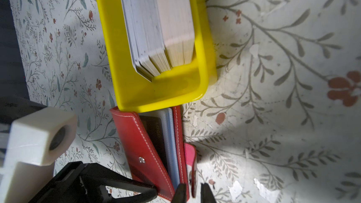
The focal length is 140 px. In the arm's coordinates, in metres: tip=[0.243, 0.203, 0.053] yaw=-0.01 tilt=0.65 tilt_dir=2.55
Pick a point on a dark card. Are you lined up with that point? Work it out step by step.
Dark card: at (155, 135)
Spot straight below the gripper: (217, 163)
Gap right in the image ≈ -0.062 m
Gap up in the image ≈ 0.019 m
Image right, in the arm's axes = (cos(yaw), sin(yaw)) = (cos(-0.01), sin(-0.01)) = (1.000, -0.010)
Image up, in the arm's axes = (-sin(yaw), cos(yaw)) = (0.010, 1.000)
Move = gap right · image right + gap up · image up = -0.062 · (1.000, -0.010) + 0.019 · (0.010, 1.000) = (-0.062, 0.020) m
Target = tip + move = (0.243, 0.203) + (-0.062, 0.020) = (0.181, 0.223) m
Length of the move = √((-0.062)² + 0.020²) = 0.065 m
Lined up (within 0.02 m)? 0.065 ≥ 0.02, so no
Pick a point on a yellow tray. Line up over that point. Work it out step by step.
Yellow tray: at (121, 75)
Spot straight below the gripper: (217, 163)
Gap right in the image ≈ -0.081 m
Gap up in the image ≈ 0.076 m
Image right, in the arm's axes = (cos(yaw), sin(yaw)) = (cos(-0.01), sin(-0.01)) = (1.000, -0.010)
Image up, in the arm's axes = (-sin(yaw), cos(yaw)) = (0.010, 1.000)
Move = gap right · image right + gap up · image up = -0.081 · (1.000, -0.010) + 0.076 · (0.010, 1.000) = (-0.080, 0.077) m
Target = tip + move = (0.243, 0.203) + (-0.080, 0.077) = (0.163, 0.280) m
Length of the move = √((-0.080)² + 0.077²) = 0.111 m
Lined up to begin with (within 0.02 m)? 0.111 ≥ 0.02, so no
